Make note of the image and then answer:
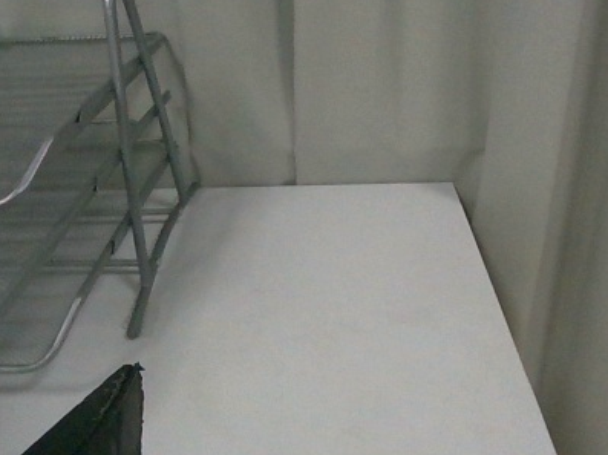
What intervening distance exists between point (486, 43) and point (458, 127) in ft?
0.326

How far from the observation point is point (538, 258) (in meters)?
0.671

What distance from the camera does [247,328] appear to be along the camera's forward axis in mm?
522

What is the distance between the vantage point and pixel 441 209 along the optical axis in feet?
2.230

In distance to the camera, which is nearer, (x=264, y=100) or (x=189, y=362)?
(x=189, y=362)

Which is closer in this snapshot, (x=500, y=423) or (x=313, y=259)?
(x=500, y=423)

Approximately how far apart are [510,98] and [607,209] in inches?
7.86

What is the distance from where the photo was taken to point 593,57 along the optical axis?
2.020 feet

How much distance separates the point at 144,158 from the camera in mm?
656

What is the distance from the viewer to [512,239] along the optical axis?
681 mm

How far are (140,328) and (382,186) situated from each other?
13.47 inches

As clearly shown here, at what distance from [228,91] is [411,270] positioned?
0.911 feet

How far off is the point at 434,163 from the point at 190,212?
289mm

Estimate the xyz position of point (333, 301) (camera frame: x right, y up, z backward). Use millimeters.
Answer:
(27, -67, -553)

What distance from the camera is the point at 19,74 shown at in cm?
62.0

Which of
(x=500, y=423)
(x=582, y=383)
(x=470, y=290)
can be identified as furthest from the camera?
(x=582, y=383)

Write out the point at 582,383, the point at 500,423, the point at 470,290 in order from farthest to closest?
1. the point at 582,383
2. the point at 470,290
3. the point at 500,423

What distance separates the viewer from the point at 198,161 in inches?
28.39

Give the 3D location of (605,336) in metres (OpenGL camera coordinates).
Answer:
(0.385, -0.139, -0.765)

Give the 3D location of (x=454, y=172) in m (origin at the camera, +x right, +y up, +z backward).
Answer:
(0.180, 0.066, -0.726)

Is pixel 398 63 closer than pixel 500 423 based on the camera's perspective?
No

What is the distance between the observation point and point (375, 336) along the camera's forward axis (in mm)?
509

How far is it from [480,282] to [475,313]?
0.045 m
